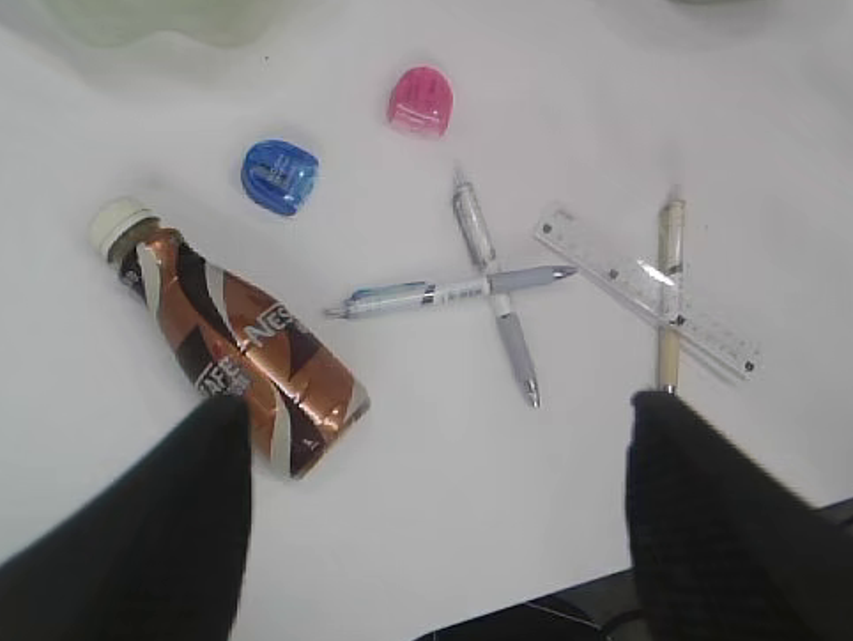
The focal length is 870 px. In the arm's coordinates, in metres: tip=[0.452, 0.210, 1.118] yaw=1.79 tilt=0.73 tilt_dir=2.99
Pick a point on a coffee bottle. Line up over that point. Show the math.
Coffee bottle: at (241, 344)
Spot straight below the gripper: (215, 483)
Error right in the image ≈ 0.002 m
Error up in the image ≈ 0.062 m
Image right, in the arm's axes = (cos(yaw), sin(yaw)) = (cos(1.79), sin(1.79)) = (-0.217, 0.976)
Image up, in the arm's axes = (-sin(yaw), cos(yaw)) = (-0.976, -0.217)
Move = error right × image right + error up × image up = 0.002 × (-0.217, 0.976) + 0.062 × (-0.976, -0.217) = (-0.061, -0.012) m
Goal = tip + move = (0.452, 0.210) + (-0.061, -0.012) = (0.391, 0.198) m
Length of the move = √((-0.061)² + (-0.012)²) = 0.062 m
Lined up to begin with (within 0.02 m)? 0.062 ≥ 0.02, so no
